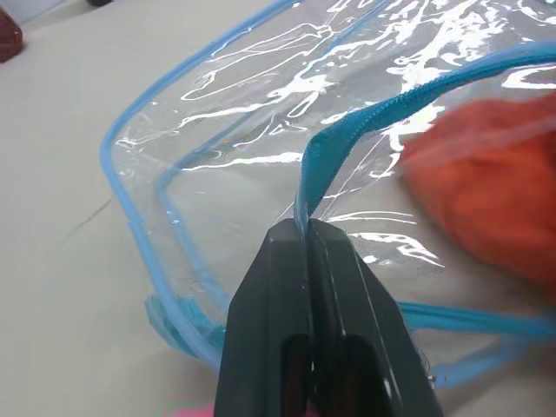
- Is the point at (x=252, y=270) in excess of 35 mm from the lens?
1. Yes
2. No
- 1.
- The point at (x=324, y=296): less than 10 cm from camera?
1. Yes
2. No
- 1.
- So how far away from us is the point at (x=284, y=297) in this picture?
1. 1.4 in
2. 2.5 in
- 2.
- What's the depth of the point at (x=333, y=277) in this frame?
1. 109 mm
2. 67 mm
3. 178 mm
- 2.
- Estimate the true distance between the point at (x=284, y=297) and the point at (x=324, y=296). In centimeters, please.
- 0.8 cm.
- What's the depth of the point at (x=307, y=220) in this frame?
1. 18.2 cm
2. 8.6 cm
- 2.
